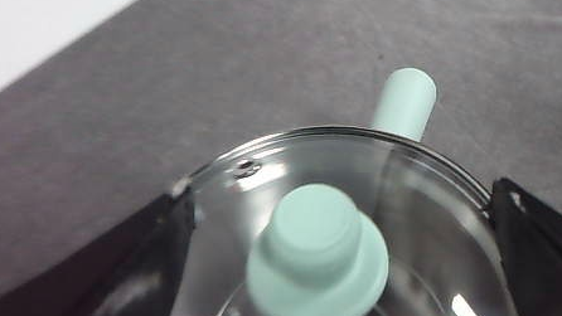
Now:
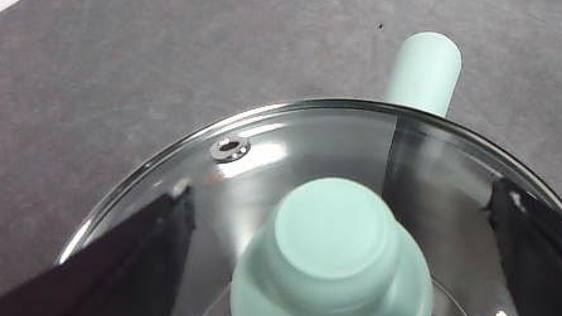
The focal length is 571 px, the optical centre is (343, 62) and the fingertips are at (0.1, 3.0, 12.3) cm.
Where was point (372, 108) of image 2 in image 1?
[357, 133]
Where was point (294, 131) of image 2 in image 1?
[296, 153]
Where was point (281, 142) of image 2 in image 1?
[286, 162]
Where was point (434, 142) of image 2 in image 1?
[408, 161]
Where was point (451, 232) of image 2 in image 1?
[419, 227]
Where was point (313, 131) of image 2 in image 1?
[311, 152]
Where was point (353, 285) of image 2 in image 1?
[328, 255]
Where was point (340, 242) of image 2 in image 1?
[319, 226]
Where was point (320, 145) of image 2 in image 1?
[316, 163]
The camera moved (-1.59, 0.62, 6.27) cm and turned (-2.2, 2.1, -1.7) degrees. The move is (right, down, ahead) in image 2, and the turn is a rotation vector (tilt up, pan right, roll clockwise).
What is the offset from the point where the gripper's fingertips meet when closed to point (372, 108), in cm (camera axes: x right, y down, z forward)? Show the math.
Same point in image 1: (357, 133)
Lens distortion: small
Without the rotation = (357, 133) rotated by (2.2, -2.1, 1.7) degrees = (334, 111)
Shift in x = 334 - 372 = -38 px
Pixels from centre = 334 - 343 = -9 px
Depth = (focal length · move right - pixels from centre · move ahead) / shift = (571 · (-1.59) - (-9) · 6.27) / (-38) = (-907.89 - (-56.43)) / (-38) = -851.46 / (-38) = 22.4 cm
Right of the camera = (x - centre x) · depth / focal length = (372 - 343) · 22.4 / 571 = 1.1 cm
Down from the camera = (y - centre y) · depth / focal length = (108 - 62) · 22.4 / 571 = 1.8 cm
Offset = (right, down, depth) - fingertips = (1.1, 1.8, 22.4) - (0.1, 3.0, 12.3) = (1.0, -1.2, 10.1) cm
Is that point where the fingertips would close? no
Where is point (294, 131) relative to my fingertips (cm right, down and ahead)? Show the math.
Same point in image 1: (296, 153)
Lens distortion: small
Without the rotation = (296, 153) rotated by (2.2, -2.1, 1.7) degrees = (273, 129)
Shift in x = 273 - 294 = -21 px
Pixels from centre = 273 - 343 = -70 px
Depth = (focal length · move right - pixels from centre · move ahead) / shift = (571 · (-1.59) - (-70) · 6.27) / (-21) = (-907.89 - (-438.9)) / (-21) = -468.99 / (-21) = 22.3 cm
Right of the camera = (x - centre x) · depth / focal length = (294 - 343) · 22.3 / 571 = -1.9 cm
Down from the camera = (y - centre y) · depth / focal length = (131 - 62) · 22.3 / 571 = 2.7 cm
Offset = (right, down, depth) - fingertips = (-1.9, 2.7, 22.3) - (0.1, 3.0, 12.3) = (-2.0, -0.3, 10.0) cm
Is that point where the fingertips would close? no
